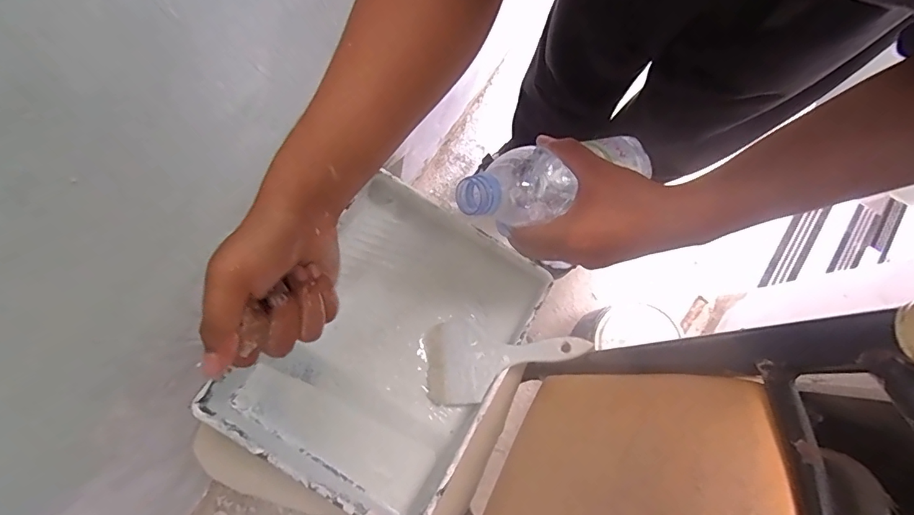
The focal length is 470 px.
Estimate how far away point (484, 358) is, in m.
0.539
